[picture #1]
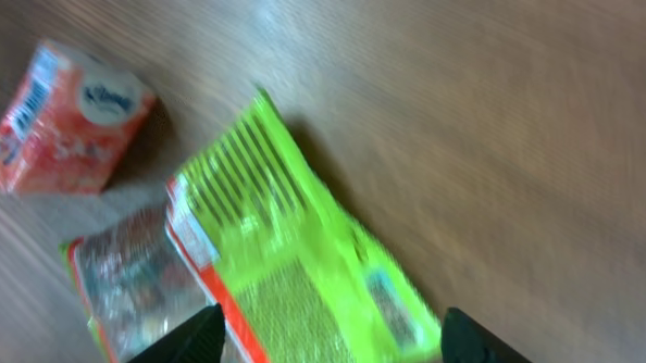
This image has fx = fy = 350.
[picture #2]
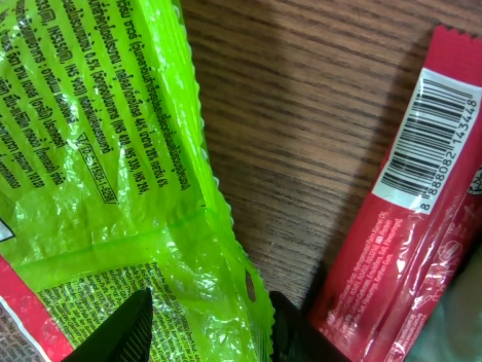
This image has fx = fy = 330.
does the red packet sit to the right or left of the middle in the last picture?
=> right
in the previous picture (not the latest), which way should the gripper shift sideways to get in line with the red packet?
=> left
